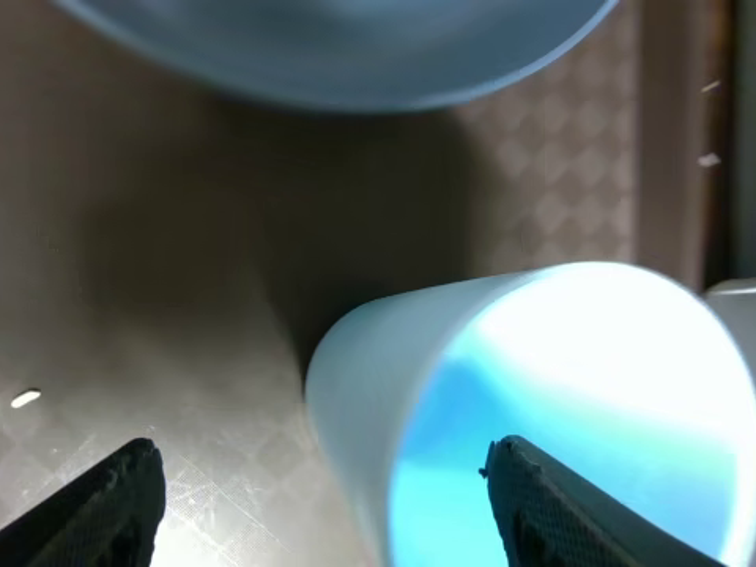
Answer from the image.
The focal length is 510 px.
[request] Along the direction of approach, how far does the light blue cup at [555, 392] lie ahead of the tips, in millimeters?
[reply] 33 millimeters.
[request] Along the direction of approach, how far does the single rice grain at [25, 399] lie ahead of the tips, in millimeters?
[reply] 37 millimeters.
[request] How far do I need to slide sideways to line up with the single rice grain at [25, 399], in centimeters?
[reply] 8 centimeters to the left.
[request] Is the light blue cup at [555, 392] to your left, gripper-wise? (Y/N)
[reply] N.
